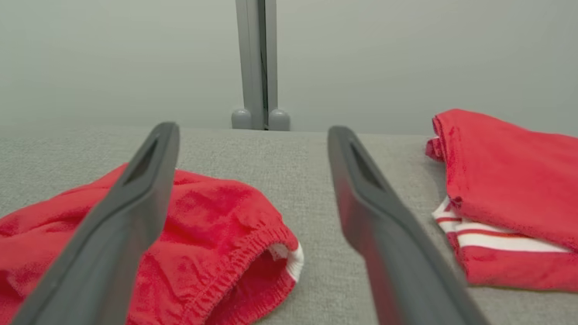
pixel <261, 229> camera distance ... 215 mm
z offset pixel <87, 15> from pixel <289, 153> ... 246 mm
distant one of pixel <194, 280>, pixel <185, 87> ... pixel <185, 87>
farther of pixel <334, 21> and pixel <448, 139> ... pixel <334, 21>
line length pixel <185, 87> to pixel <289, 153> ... 392 mm
